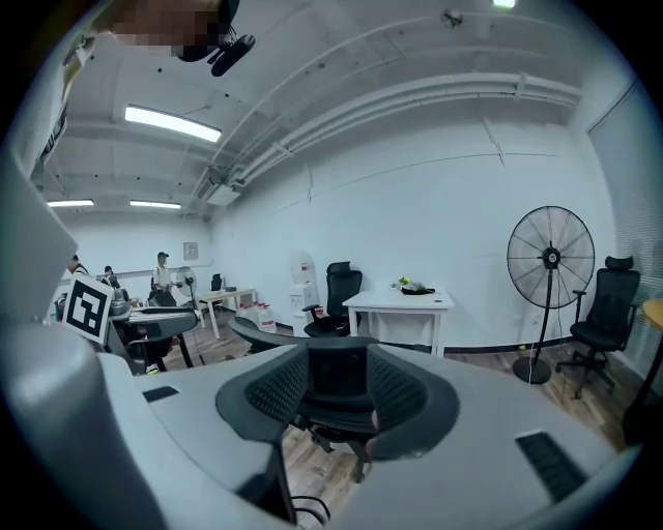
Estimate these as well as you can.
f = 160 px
Of the desk @ (399, 301) and the surface at (372, 234), which has the smaller depth?

the desk @ (399, 301)

the surface at (353, 267) vs the surface at (208, 242), which is further away

the surface at (208, 242)

Depth to the surface at (289, 286), please.

2.75 metres

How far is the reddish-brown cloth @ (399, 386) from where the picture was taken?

no reddish-brown cloth in view

